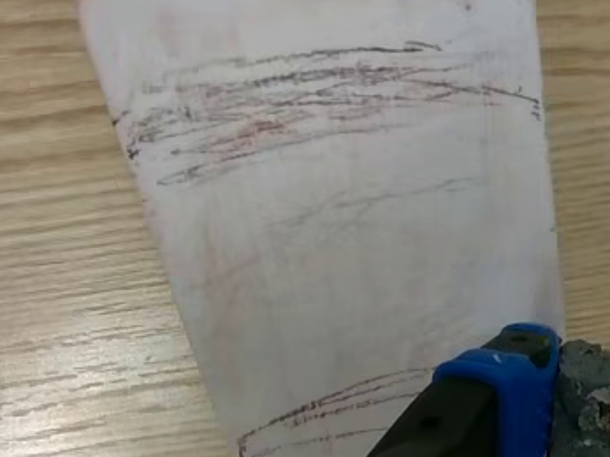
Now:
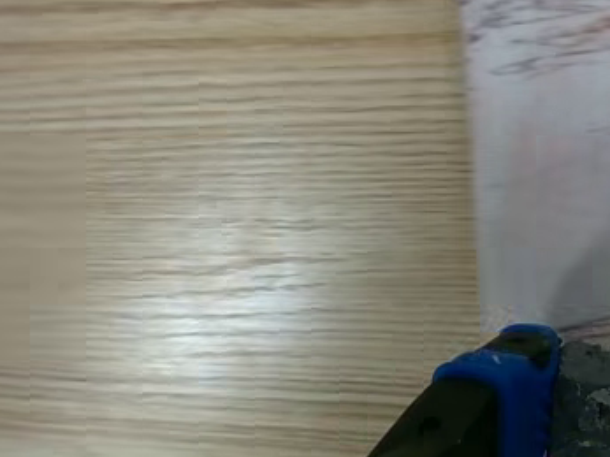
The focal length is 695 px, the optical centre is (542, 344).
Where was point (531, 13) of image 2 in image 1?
[183, 125]
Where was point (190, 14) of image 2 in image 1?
out of view
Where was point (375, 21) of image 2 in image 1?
[46, 143]
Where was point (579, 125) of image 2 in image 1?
[256, 221]
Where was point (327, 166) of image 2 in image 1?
[30, 286]
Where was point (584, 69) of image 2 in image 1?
[247, 170]
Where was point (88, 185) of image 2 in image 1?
out of view
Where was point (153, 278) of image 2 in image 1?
out of view
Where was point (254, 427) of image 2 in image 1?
out of view
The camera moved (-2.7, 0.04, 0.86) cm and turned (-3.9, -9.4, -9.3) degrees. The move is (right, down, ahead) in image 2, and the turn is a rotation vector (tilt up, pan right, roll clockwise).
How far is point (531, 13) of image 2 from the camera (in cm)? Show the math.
Match in image 1: (183, 125)
Lens distortion: small
Without the rotation = (183, 125) rotated by (3.9, 9.4, 9.3) degrees = (351, 43)
Shift in x = 351 - 531 = -180 px
Pixels from centre = 351 - 542 = -191 px
Depth = (focal length * move right - pixels from centre * move ahead) / shift = (695 * (-2.7) - (-191) * 0.86) / (-180) = (-1876.5 - (-164.26)) / (-180) = -1712.24 / (-180) = 9.5 cm
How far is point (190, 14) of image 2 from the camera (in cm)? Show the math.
Match in image 1: out of view, so can't triangulate
Estimated depth ~ 11.1 cm
